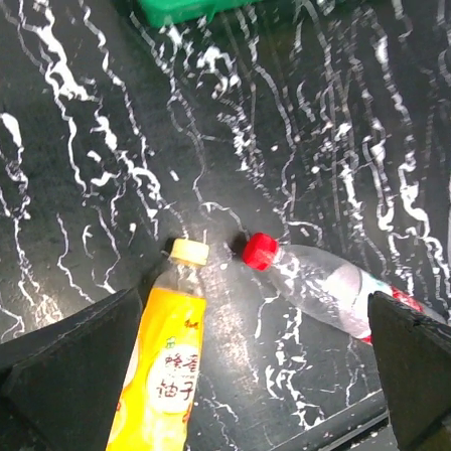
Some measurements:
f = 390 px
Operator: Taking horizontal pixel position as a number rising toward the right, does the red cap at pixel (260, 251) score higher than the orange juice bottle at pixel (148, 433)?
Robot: yes
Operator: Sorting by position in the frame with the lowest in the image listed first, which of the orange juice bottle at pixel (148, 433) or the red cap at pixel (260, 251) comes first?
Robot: the orange juice bottle
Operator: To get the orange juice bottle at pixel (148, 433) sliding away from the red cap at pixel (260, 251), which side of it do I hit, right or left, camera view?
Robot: right
